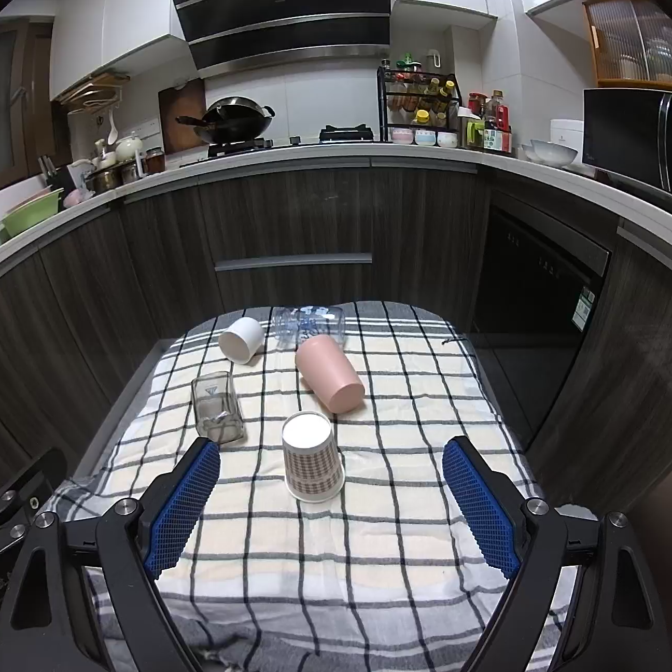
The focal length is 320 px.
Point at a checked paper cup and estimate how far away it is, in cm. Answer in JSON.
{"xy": [313, 458], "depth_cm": 30.8}
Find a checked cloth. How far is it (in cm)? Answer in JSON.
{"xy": [378, 543], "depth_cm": 29.7}
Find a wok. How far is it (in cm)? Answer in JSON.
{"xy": [233, 120], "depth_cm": 93.5}
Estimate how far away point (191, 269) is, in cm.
115.4
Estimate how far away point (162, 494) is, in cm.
7.5
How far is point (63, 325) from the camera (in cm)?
76.5
